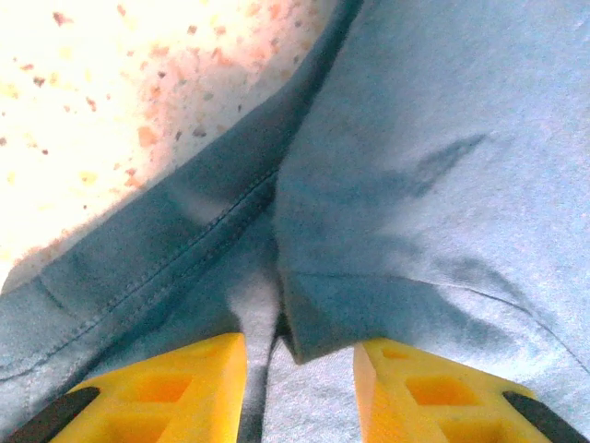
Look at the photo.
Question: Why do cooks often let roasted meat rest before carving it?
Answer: Resting helps the meat hold on to more of its juices when it is cut.

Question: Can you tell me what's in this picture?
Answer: A bluish-grey piece of fabric with stitched seams lies folded on a pale speckled surface, with two yellow gripper fingers reaching in from the bottom.

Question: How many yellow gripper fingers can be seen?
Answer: Two.

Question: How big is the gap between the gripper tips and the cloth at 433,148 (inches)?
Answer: 2.8 inches

